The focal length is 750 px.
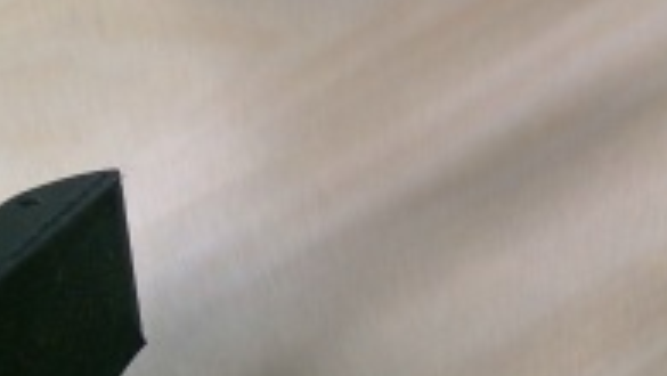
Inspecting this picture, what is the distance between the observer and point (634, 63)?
6.36 inches

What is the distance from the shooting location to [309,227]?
15.7cm

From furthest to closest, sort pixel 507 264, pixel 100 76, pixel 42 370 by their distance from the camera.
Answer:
pixel 100 76
pixel 507 264
pixel 42 370

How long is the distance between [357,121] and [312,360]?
5.3 centimetres

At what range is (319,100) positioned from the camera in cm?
16.9

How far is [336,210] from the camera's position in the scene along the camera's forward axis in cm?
15.7

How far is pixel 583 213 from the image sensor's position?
14.9 cm

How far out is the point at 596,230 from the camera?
0.147m

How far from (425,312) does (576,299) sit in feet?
0.097

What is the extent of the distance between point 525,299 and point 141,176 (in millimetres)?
86

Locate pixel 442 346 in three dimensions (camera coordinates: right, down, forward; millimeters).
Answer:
(21, 30, 142)

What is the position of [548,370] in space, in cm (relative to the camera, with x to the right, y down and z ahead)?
(4.1, 3.5, 13.7)

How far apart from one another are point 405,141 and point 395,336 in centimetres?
4.3

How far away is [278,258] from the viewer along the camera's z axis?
15.5 centimetres

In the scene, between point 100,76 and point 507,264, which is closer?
point 507,264

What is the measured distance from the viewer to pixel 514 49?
0.168 m

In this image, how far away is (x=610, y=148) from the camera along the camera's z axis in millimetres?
154

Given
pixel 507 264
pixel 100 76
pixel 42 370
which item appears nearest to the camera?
pixel 42 370

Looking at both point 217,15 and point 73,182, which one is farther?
point 217,15

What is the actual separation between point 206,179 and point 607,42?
0.095 metres

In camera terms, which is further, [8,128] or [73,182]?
[8,128]

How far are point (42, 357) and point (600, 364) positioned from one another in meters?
0.099

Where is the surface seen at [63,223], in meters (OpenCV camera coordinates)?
(-0.028, 0.004, 0.083)
